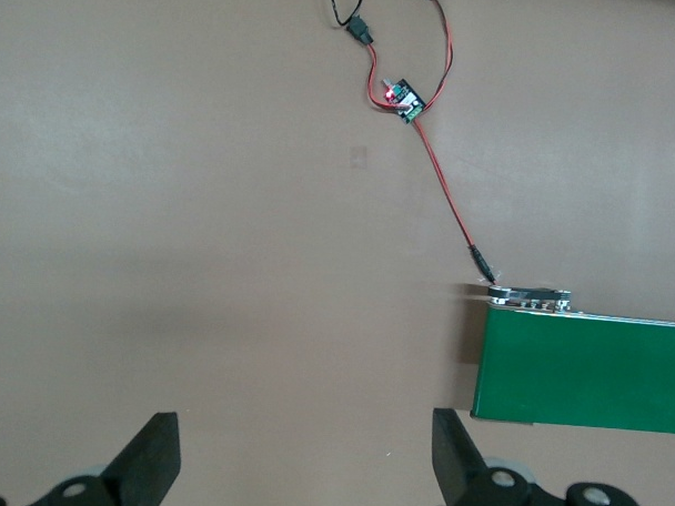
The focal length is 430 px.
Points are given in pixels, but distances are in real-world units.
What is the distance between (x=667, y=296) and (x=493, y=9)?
48.0 centimetres

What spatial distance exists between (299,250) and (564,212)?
378mm

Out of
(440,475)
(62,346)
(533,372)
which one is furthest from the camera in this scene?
(62,346)

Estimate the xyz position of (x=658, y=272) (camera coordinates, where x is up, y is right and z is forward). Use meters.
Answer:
(-0.028, 0.467, 0.621)

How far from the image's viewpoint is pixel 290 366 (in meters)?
0.62

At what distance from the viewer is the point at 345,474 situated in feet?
2.11

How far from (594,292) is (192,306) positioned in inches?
22.78

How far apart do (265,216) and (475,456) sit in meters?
0.51

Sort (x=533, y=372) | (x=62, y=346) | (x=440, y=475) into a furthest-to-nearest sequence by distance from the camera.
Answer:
(x=62, y=346)
(x=533, y=372)
(x=440, y=475)

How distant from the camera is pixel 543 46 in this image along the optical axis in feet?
1.90

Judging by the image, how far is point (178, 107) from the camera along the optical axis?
0.57 meters

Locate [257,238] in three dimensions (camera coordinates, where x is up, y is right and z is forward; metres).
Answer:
(0.021, -0.112, 0.597)

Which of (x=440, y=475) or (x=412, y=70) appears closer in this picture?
(x=440, y=475)

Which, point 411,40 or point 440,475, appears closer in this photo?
point 440,475

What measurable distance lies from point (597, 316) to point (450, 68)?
382mm

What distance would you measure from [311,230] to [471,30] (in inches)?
13.46

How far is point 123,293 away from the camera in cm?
59.9

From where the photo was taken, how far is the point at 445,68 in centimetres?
57.8

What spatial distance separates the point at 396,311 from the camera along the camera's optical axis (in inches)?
24.25

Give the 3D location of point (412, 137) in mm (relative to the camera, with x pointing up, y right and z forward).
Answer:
(158, 102, 588)

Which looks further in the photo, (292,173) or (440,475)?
(292,173)

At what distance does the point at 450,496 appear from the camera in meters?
0.13

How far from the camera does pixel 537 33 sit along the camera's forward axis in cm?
57.7
